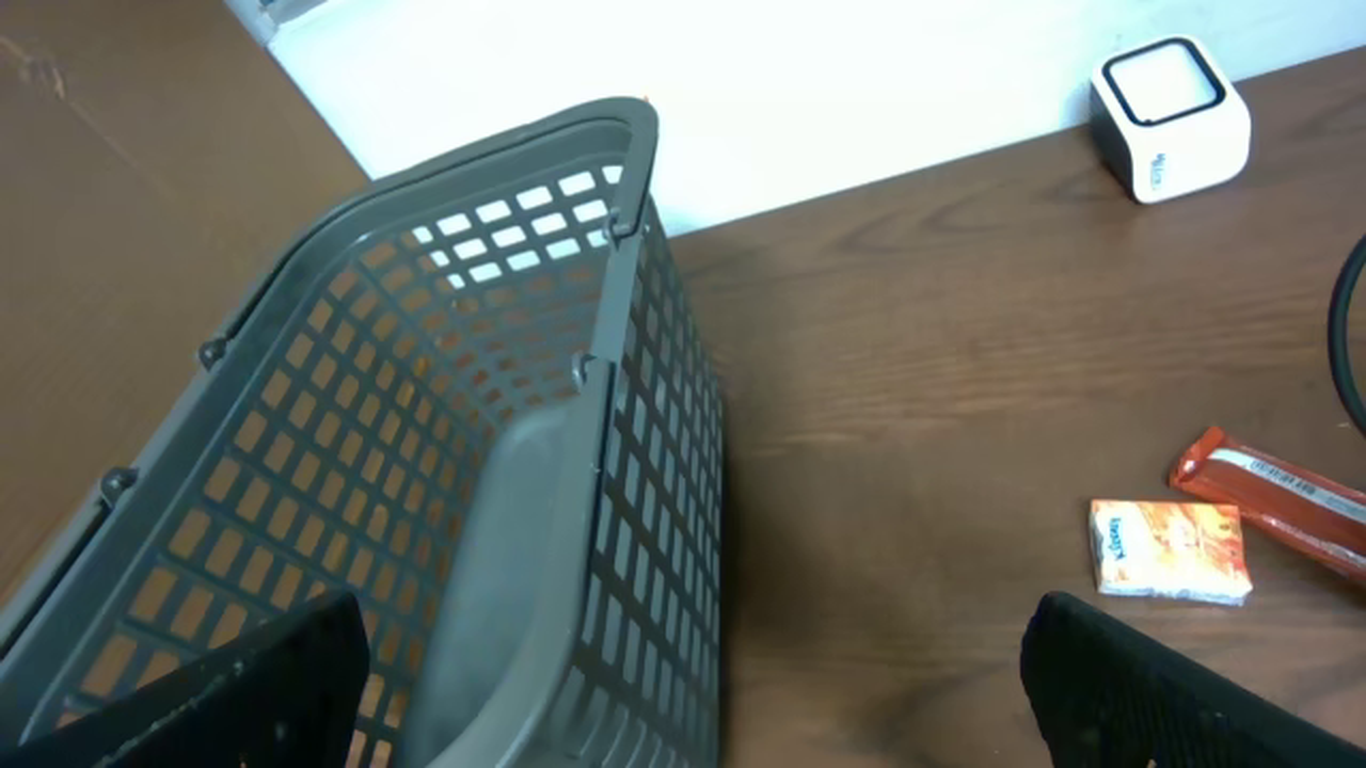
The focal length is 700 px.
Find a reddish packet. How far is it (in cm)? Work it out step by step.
Pixel: (1296, 504)
Edge pixels: (1266, 530), (1298, 467)
Size in pixels = sqrt((1298 - 1266)**2 + (530 - 467)**2) = 71 px
Actual size ~ 4.0 cm
Depth = focal length * actual size / size in pixels = 700 * 4.0 / 71 = 39.4 cm
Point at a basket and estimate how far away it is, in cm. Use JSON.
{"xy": [442, 425], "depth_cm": 59.7}
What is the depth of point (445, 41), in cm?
68.5
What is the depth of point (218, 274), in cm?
59.1
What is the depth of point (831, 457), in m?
0.543
